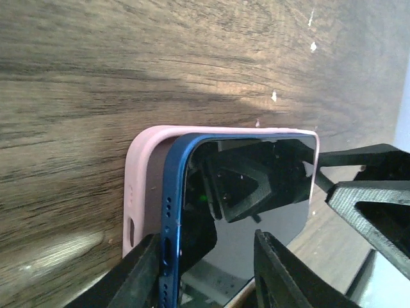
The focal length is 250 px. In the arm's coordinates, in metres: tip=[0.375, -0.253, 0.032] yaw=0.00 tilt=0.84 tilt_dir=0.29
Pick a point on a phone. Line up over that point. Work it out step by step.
Phone: at (256, 186)
Going straight down, the gripper lands at: (208, 247)
Error right in the picture ≈ 0.035 m
Error up in the picture ≈ 0.015 m
Picture right, in the arm's axes = (cos(yaw), sin(yaw)) = (cos(0.00), sin(0.00)) = (1.000, 0.000)
Picture up, in the arm's axes = (-sin(yaw), cos(yaw)) = (0.000, 1.000)
Move = error right × picture right + error up × picture up = 0.035 × (1.000, 0.000) + 0.015 × (0.000, 1.000) = (0.035, 0.015) m
Target = tip + move = (0.375, -0.253) + (0.035, 0.015) = (0.410, -0.238) m
Length of the move = √(0.035² + 0.015²) = 0.038 m
Lined up to begin with (within 0.02 m)? 0.038 ≥ 0.02, so no
